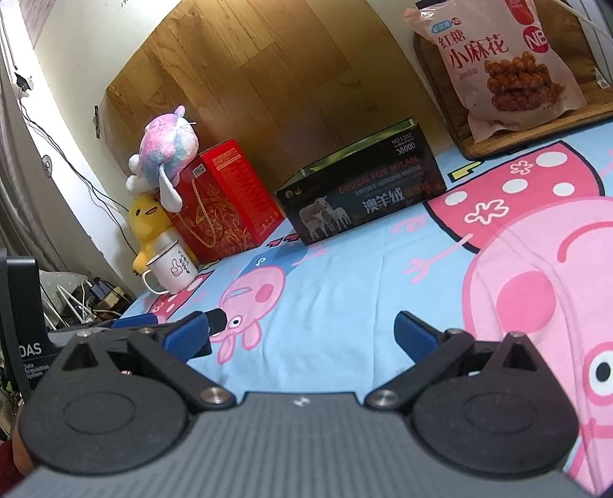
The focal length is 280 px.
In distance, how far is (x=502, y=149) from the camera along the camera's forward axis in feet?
0.921

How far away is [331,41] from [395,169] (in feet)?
0.908

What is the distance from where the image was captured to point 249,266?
44.6 cm

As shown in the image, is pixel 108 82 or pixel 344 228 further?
pixel 108 82

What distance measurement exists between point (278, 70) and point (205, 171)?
0.747ft

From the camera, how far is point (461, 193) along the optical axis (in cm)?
27.5

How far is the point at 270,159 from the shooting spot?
1.865 ft

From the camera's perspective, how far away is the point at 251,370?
228mm

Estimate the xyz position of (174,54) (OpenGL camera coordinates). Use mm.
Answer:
(-273, 416, -481)

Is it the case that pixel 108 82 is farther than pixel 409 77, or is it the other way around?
pixel 108 82

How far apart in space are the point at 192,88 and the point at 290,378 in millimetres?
594

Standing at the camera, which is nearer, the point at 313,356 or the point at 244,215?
the point at 313,356

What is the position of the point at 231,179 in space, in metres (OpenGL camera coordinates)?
(-0.124, 0.121, -0.505)

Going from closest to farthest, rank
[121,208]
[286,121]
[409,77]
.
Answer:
[409,77] → [286,121] → [121,208]

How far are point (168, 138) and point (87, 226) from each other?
1.617 ft

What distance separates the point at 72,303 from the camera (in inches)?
26.79

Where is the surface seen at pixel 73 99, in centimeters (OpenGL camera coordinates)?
(-73.6, 47.2, -61.7)

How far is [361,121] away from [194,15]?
419 millimetres

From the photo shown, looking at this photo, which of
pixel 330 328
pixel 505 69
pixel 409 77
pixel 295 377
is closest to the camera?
pixel 295 377

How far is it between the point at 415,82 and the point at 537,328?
0.440 m

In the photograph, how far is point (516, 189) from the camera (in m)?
0.216

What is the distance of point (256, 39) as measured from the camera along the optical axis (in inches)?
16.79

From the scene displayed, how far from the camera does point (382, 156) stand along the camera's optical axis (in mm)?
303
